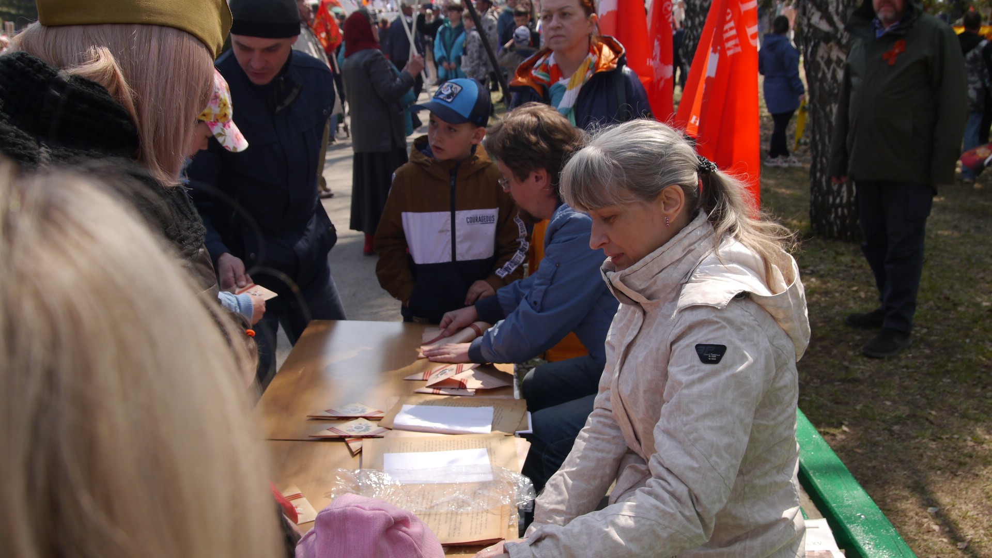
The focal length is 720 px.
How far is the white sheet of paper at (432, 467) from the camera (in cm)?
193.6
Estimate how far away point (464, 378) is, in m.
2.484
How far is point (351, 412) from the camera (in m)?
2.230
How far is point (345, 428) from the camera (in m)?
2.127
